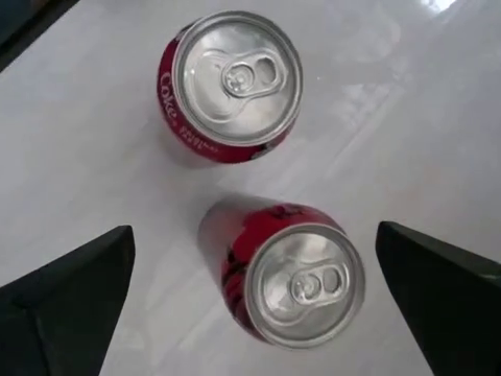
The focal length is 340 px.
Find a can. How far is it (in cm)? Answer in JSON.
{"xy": [229, 84], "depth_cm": 14.1}
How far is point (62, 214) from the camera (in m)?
0.250
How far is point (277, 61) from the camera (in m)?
0.144
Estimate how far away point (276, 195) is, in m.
0.279
